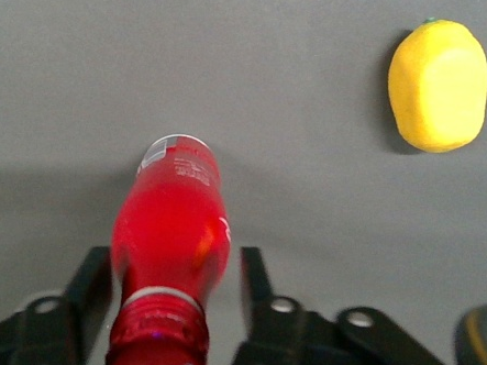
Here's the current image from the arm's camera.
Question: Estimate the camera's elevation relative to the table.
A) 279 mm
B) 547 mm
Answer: A) 279 mm

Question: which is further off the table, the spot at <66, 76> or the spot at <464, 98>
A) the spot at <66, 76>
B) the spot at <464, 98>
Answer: B) the spot at <464, 98>

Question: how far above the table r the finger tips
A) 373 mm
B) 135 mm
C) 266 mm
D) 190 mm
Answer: B) 135 mm

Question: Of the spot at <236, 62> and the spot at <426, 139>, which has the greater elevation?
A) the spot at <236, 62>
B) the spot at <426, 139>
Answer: B) the spot at <426, 139>

